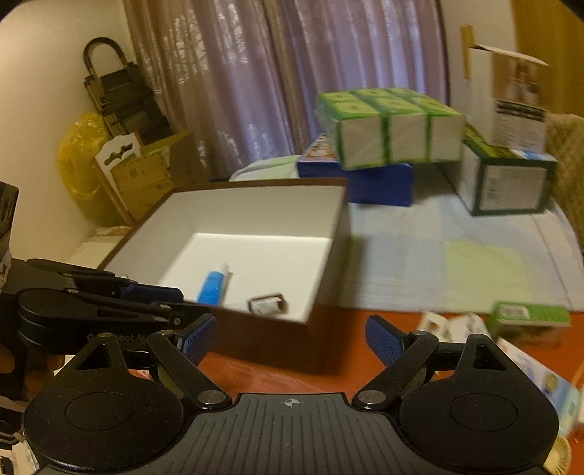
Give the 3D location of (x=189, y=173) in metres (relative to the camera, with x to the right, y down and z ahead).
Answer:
(-0.482, -0.379, 1.208)

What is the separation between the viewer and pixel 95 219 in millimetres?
1386

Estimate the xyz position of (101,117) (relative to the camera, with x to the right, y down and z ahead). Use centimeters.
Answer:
(-109.0, -77.4, 115.1)

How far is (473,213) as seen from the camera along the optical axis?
427mm

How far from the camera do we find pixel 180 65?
1354 mm

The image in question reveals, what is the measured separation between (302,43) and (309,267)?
1296 millimetres

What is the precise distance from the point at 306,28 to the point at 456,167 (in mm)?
1150

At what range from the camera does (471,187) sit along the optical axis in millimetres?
412

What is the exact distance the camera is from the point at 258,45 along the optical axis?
46.78 inches

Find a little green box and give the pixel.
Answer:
(529, 316)

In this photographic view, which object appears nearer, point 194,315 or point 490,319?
point 194,315

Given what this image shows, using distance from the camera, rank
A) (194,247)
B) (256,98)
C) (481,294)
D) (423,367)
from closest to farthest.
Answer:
(423,367), (481,294), (194,247), (256,98)

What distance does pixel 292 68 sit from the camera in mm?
1195

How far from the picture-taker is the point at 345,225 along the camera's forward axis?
1.204 feet

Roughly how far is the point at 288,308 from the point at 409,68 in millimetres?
1345

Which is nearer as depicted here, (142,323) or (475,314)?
(142,323)

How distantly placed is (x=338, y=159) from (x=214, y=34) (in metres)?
1.427

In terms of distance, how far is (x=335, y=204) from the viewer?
1.357ft
